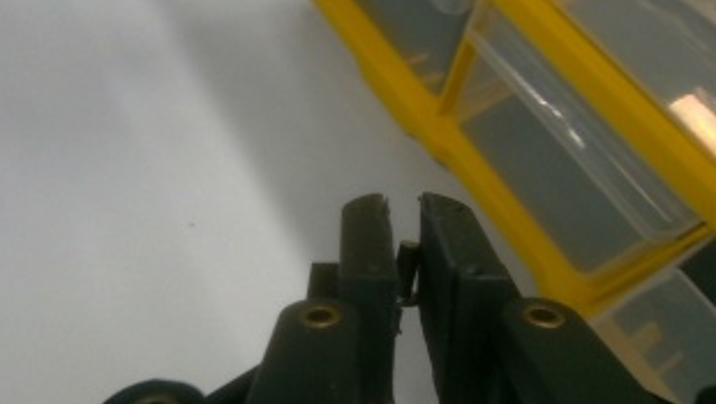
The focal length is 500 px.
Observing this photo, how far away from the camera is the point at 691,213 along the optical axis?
6.42 inches

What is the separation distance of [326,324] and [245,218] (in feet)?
0.65

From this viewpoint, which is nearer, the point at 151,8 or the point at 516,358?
the point at 516,358

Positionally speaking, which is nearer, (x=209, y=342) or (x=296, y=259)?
(x=209, y=342)

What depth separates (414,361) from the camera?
23.6 cm

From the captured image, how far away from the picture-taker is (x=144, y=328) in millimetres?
229

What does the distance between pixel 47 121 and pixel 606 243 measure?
289 mm

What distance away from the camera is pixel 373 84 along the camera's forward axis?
29.8 cm

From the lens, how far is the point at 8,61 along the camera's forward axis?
11.30 inches

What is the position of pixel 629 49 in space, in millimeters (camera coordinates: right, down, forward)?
(90, -50, 166)

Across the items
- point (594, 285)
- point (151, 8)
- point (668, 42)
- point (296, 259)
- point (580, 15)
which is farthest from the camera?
point (151, 8)

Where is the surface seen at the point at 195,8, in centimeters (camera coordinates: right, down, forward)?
(-10.5, -12.5, 32.1)

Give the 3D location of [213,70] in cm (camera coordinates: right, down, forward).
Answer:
(-8.7, -7.9, 30.0)

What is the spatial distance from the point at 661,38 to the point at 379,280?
0.444 feet

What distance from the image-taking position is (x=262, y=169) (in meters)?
0.27

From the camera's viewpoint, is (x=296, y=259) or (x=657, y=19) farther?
(x=296, y=259)

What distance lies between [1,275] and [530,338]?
0.830ft

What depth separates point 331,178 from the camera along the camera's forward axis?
0.904 feet

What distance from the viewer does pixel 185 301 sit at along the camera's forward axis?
0.777ft

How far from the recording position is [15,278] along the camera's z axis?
0.23m

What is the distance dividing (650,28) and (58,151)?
0.28 m

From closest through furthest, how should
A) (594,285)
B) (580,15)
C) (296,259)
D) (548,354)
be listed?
1. (548,354)
2. (580,15)
3. (594,285)
4. (296,259)

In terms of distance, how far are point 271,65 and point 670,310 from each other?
24.1 centimetres
